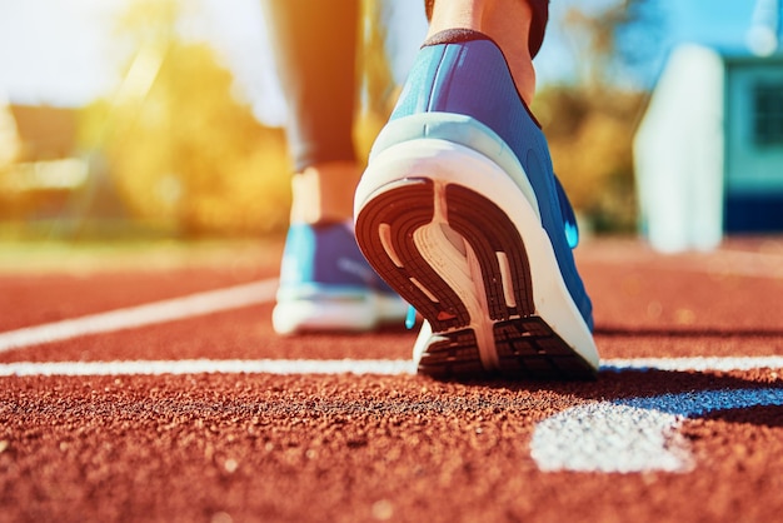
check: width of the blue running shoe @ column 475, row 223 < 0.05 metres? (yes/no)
No.
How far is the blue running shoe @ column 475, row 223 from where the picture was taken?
Around 613 millimetres.
